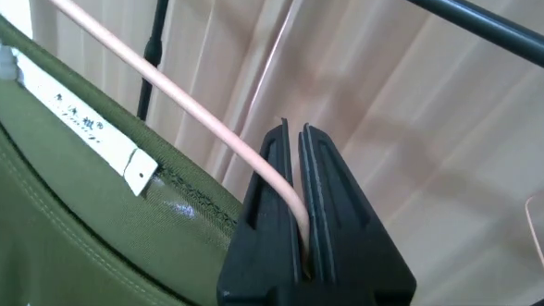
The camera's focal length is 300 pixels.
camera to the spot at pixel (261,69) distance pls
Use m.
about 0.689 m

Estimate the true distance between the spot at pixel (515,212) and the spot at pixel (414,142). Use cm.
about 21.5 cm

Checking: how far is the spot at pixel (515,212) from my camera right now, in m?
about 0.534 m

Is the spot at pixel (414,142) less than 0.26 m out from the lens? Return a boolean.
false

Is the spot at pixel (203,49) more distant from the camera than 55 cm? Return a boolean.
true

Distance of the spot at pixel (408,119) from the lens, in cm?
about 55.8 cm

